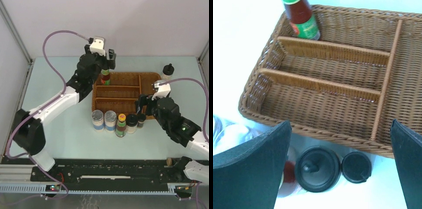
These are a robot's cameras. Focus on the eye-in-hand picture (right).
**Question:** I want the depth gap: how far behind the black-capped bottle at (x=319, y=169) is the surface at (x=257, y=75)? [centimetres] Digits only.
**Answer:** 15.8

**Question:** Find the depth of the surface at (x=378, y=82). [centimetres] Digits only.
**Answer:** 38.2

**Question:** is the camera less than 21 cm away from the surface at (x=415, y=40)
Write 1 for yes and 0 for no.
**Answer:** 0

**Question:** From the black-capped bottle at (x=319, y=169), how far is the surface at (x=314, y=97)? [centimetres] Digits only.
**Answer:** 19.0

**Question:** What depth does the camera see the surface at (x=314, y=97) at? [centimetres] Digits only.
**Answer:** 40.9

